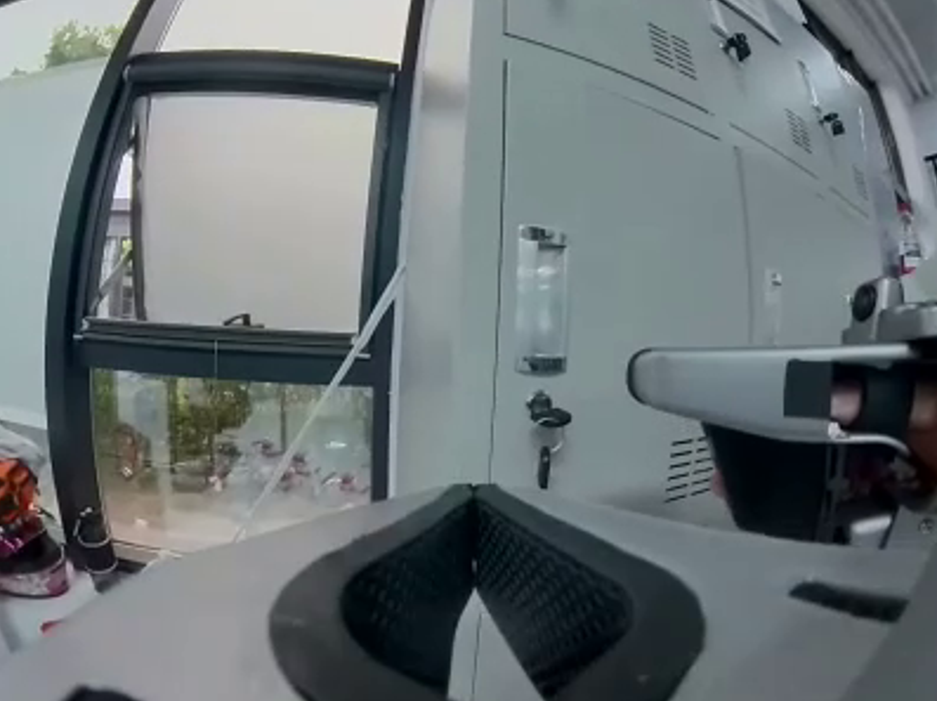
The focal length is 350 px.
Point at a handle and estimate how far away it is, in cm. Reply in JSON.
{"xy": [541, 298], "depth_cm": 25.3}
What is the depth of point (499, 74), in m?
0.256
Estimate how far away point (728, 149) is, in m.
0.328
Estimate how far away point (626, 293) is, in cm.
27.4
